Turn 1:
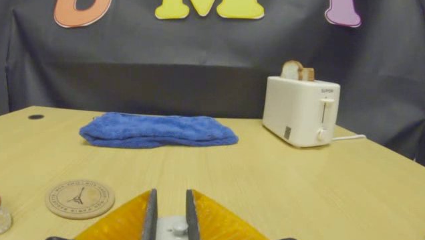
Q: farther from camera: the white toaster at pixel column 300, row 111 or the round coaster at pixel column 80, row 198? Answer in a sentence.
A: My answer is the white toaster.
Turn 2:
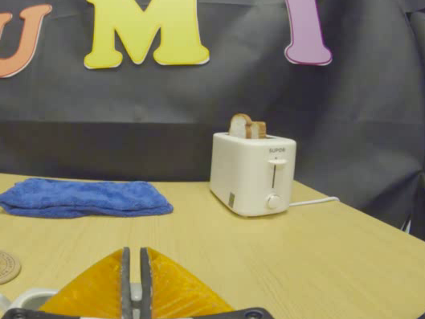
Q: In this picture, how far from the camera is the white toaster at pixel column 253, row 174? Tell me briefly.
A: Approximately 19.5 inches.
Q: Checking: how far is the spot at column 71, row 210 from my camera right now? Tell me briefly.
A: 17.1 inches from the camera.
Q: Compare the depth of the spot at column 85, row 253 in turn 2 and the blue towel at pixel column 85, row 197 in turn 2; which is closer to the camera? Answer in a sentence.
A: That would be the spot at column 85, row 253 in turn 2.
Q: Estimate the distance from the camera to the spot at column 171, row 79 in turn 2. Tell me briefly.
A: Around 27.0 inches.
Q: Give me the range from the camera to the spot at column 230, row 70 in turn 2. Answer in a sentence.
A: It's 27.0 inches away.
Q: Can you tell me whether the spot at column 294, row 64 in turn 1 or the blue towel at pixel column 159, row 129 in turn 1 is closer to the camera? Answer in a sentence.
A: It's the blue towel at pixel column 159, row 129 in turn 1.
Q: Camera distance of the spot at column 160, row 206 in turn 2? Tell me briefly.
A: Depth: 20.4 inches.
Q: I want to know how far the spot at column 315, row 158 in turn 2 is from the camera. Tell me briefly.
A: Roughly 30.5 inches.
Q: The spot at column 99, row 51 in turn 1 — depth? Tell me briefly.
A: 26.9 inches from the camera.
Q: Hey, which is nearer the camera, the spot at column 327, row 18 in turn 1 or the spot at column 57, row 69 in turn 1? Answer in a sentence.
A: I'd say the spot at column 327, row 18 in turn 1.
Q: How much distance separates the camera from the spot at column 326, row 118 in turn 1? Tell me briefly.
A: Roughly 18.6 inches from the viewpoint.
